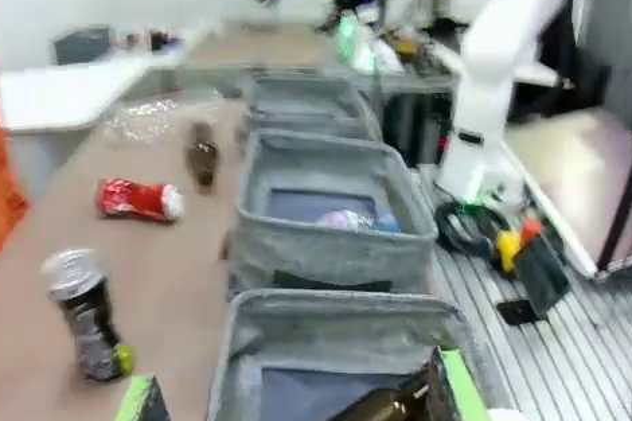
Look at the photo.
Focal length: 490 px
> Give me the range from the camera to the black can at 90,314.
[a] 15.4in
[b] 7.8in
a
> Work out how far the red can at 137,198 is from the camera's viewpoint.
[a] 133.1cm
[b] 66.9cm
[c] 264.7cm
b
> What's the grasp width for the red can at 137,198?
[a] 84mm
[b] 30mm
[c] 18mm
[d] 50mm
d
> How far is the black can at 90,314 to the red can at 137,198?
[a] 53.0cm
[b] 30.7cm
b
